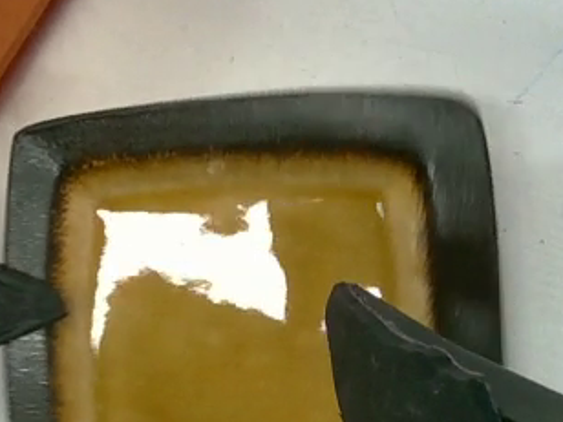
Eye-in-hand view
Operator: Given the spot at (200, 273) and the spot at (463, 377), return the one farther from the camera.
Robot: the spot at (200, 273)
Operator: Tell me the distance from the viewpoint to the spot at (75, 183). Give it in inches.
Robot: 11.8 inches
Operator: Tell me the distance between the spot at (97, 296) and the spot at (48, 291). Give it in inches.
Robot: 0.9 inches
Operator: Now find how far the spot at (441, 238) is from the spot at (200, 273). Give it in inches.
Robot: 3.8 inches
